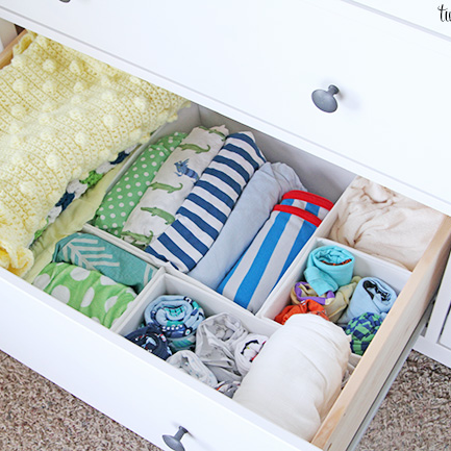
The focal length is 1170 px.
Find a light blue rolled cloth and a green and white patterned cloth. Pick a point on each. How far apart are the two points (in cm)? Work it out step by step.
Light blue rolled cloth: at (246, 221), depth ≈ 179.6 cm
Green and white patterned cloth: at (133, 184), depth ≈ 182.9 cm
Offset across the image ≈ 18.4 cm
Depth offset = 182.9 - 179.6 = 3.3 cm
Distance = √(offset across the image² + depth offset²) = √(18.4² + 3.3²) = 18.7 cm
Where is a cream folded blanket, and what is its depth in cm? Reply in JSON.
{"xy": [23, 148], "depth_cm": 167.0}
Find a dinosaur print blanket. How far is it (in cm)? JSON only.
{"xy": [172, 185], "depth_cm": 182.9}
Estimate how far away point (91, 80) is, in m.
1.774
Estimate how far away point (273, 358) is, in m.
1.546
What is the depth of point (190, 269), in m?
1.751
